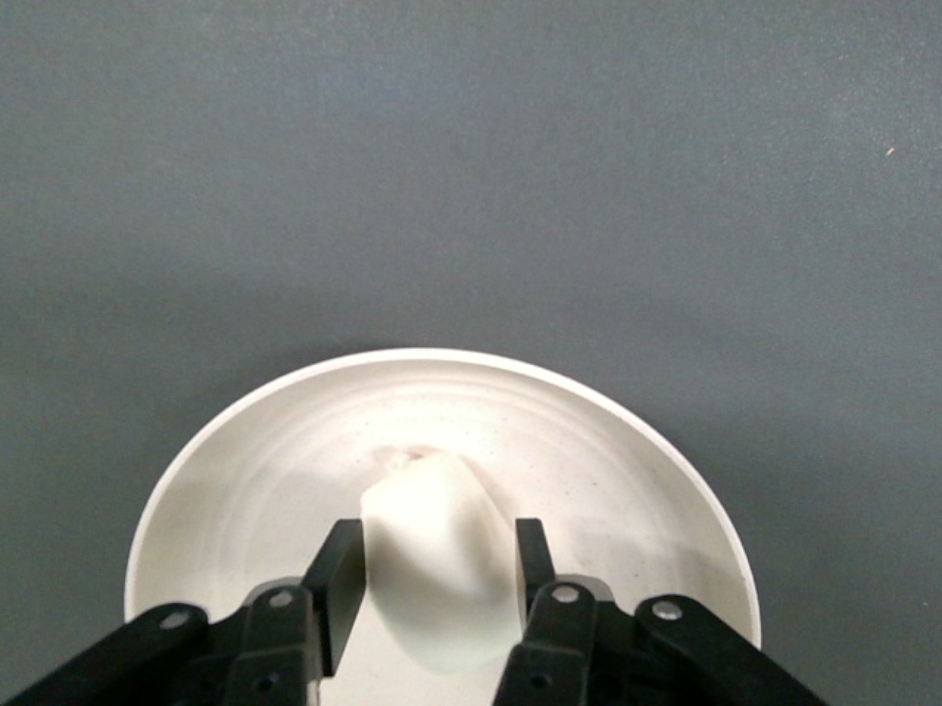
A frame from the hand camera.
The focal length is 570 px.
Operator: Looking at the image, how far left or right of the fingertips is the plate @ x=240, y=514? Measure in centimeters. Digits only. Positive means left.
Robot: +6.7
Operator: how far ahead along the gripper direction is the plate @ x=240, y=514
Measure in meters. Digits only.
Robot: 0.024
